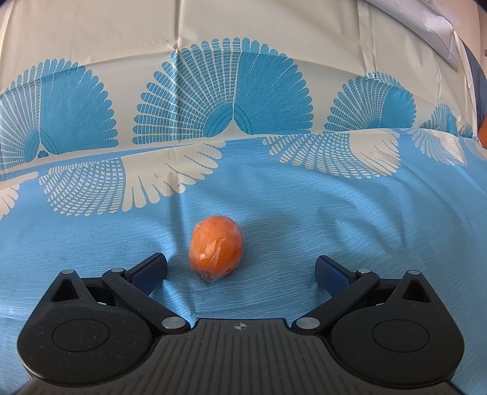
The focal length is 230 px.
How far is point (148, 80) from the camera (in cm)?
26.0
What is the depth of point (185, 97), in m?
0.285
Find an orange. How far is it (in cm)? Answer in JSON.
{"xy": [217, 251], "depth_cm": 13.0}
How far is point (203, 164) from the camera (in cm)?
25.9
